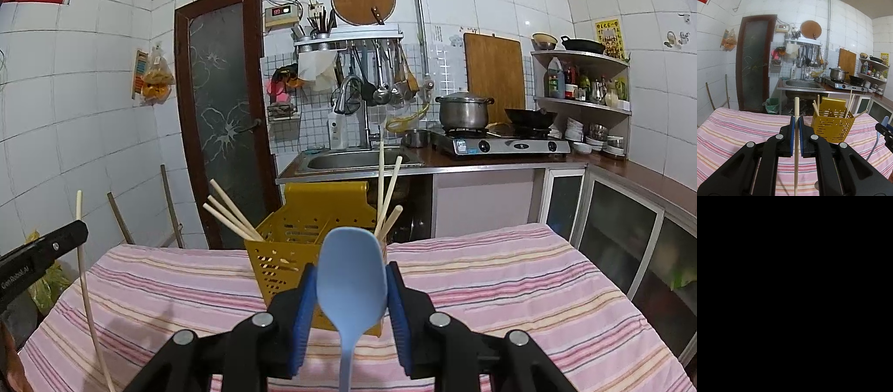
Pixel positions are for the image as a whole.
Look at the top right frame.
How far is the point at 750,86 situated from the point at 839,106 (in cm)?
157.4

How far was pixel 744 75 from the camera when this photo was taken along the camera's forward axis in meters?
1.450

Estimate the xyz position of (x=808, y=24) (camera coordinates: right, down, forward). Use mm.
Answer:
(213, -1227, 1194)

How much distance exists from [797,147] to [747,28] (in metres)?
1.833

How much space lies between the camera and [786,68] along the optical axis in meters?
1.465

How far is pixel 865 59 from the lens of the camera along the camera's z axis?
1.378 m

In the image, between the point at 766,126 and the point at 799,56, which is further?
the point at 799,56

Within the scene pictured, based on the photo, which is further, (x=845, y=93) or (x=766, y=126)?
(x=845, y=93)

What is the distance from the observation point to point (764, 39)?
4.128ft

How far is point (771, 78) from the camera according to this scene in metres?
1.505

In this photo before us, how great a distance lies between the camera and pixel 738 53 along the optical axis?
1.278m

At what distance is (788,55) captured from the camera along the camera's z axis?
4.138 feet

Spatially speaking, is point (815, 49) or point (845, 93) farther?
point (815, 49)

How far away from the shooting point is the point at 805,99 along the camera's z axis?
1.174m

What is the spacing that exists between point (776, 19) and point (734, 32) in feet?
2.566

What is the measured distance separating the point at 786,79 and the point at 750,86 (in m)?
0.693

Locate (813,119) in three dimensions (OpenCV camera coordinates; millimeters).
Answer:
(72, 86, 355)
